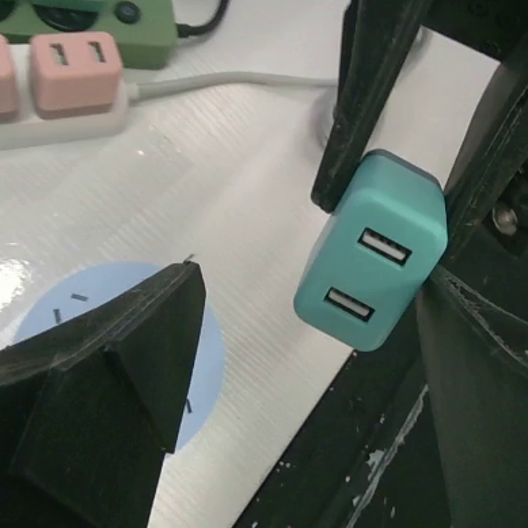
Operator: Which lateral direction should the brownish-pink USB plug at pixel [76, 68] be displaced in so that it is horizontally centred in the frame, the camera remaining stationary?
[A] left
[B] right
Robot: B
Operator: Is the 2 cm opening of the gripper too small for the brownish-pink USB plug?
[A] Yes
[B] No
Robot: A
